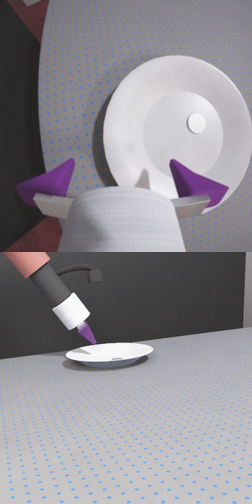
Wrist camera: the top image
distance camera to point column 40, row 99 (mm): 159
farther item, the plate at column 164, row 130 vs point column 226, row 38: point column 226, row 38
farther one between point column 72, row 13 and point column 227, row 153: point column 72, row 13
farther-by point column 27, row 22 vs point column 111, row 11 (mm): 922
the coin at column 196, row 122 z distance from camera (mm): 146
estimated depth of point column 144, row 58 (mm): 164
